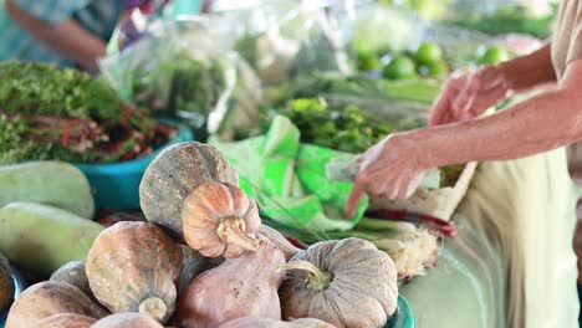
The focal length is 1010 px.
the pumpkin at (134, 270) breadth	15 centimetres
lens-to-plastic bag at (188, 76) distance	253 centimetres
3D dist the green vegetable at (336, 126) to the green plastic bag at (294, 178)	26 centimetres
